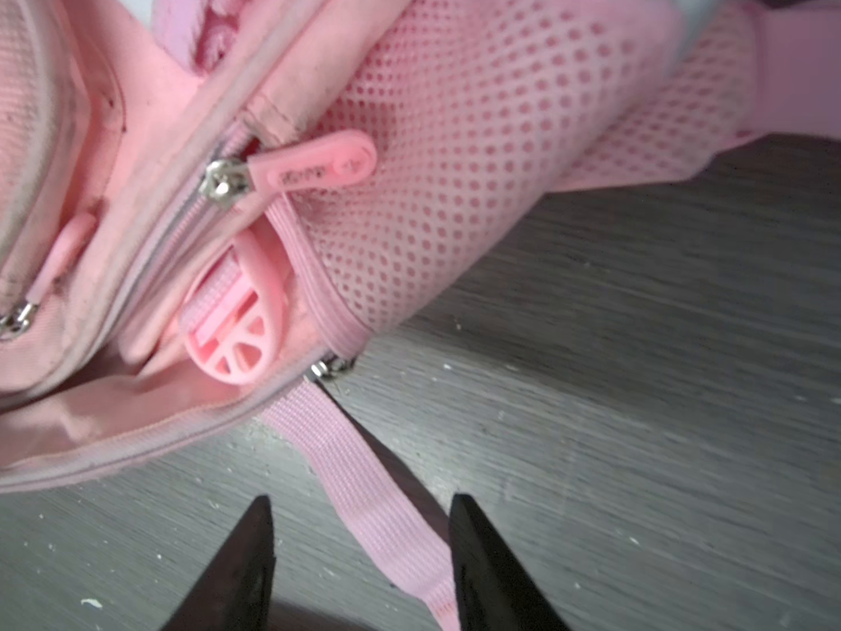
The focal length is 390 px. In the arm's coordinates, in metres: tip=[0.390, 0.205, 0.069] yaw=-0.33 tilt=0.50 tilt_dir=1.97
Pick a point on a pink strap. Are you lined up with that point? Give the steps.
Pink strap: at (409, 552)
Spot straight below the gripper: (411, 423)
Gap right in the image ≈ 0.000 m
Gap up in the image ≈ -0.049 m
Image right, in the arm's axes = (cos(yaw), sin(yaw)) = (cos(-0.33), sin(-0.33)) = (0.946, -0.324)
Image up, in the arm's axes = (-sin(yaw), cos(yaw)) = (0.324, 0.946)
Move = gap right × image right + gap up × image up = 0.000 × (0.946, -0.324) + (-0.049) × (0.324, 0.946) = (-0.016, -0.046) m
Goal = tip + move = (0.390, 0.205) + (-0.016, -0.046) = (0.374, 0.159) m
Distance to move = √((-0.016)² + (-0.046)²) = 0.049 m
Lined up (within 0.02 m)? 0.049 ≥ 0.02, so no
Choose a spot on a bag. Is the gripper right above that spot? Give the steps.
Bag: at (177, 165)
Spot straight below the gripper: (411, 423)
Gap right in the image ≈ -0.043 m
Gap up in the image ≈ 0.079 m
Image right, in the arm's axes = (cos(yaw), sin(yaw)) = (cos(-0.33), sin(-0.33)) = (0.946, -0.324)
Image up, in the arm's axes = (-sin(yaw), cos(yaw)) = (0.324, 0.946)
Move = gap right × image right + gap up × image up = -0.043 × (0.946, -0.324) + 0.079 × (0.324, 0.946) = (-0.015, 0.089) m
Goal = tip + move = (0.390, 0.205) + (-0.015, 0.089) = (0.375, 0.294) m
Distance to move = √((-0.015)² + 0.089²) = 0.090 m
Lined up (within 0.02 m)? 0.090 ≥ 0.02, so no
